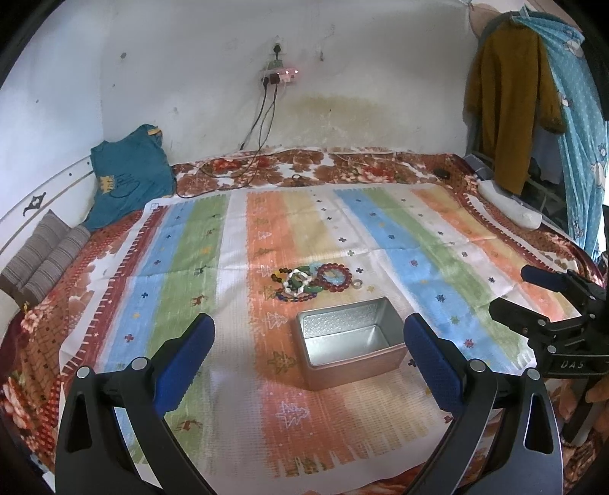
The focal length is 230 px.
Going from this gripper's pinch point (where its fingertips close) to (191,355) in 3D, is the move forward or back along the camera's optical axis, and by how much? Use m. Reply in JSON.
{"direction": "back", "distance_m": 0.047}

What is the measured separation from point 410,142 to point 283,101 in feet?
2.36

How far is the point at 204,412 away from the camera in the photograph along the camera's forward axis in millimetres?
231

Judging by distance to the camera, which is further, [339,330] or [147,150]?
[147,150]

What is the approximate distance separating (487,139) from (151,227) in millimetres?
1631

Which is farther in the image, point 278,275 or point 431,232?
point 431,232

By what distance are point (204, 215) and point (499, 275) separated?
87.5cm

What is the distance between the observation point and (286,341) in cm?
34.3

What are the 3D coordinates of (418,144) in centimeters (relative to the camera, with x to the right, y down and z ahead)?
(63.1, -61.0, 113.6)

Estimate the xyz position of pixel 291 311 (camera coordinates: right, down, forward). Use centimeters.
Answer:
(-3.0, 10.6, 40.1)

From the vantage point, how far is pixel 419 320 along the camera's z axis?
98mm

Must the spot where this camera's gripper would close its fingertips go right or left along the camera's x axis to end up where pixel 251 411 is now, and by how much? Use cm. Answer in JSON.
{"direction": "left", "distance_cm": 7.3}

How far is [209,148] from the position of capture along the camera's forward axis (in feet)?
3.28

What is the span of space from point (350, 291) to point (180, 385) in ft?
1.30

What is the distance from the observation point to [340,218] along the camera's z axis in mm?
670

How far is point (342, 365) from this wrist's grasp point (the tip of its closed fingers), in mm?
162

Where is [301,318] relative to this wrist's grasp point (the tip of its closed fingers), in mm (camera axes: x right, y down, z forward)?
(-10, 58, 186)

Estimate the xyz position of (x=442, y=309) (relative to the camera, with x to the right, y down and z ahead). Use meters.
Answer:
(0.261, 0.114, 0.395)

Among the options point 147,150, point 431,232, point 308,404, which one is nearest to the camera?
point 308,404

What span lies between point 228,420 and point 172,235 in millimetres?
516

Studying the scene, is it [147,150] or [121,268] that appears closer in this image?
[121,268]

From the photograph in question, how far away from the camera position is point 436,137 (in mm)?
1113

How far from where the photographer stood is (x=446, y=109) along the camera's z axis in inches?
39.57

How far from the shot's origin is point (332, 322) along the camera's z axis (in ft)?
1.12

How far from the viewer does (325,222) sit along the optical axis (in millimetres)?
644

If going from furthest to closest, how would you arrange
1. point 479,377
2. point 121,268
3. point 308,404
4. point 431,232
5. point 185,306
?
point 431,232, point 121,268, point 185,306, point 308,404, point 479,377

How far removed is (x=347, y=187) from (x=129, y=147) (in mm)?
1047
